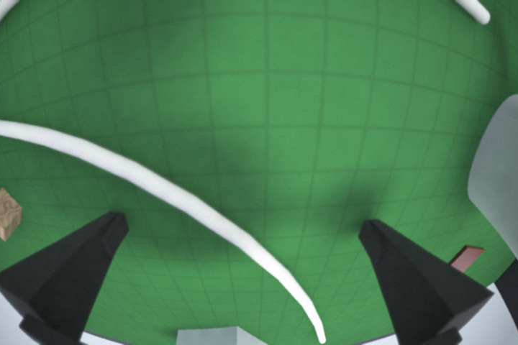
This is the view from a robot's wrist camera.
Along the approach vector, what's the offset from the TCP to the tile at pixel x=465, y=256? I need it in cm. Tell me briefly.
About 0.9 centimetres, forward only.
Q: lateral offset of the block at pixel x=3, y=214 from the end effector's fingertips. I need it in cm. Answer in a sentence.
It's 14.3 centimetres left.
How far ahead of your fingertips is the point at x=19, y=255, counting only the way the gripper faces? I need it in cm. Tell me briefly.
The point at x=19, y=255: 0.8 centimetres.
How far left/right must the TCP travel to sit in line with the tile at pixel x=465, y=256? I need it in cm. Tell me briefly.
Estimate: 19.0 centimetres right.
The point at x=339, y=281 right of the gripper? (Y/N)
Y.
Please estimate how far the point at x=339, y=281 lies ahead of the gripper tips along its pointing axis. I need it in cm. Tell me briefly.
Around 1.0 centimetres to go.
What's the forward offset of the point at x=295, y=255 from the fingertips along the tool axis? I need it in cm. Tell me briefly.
0.5 centimetres.
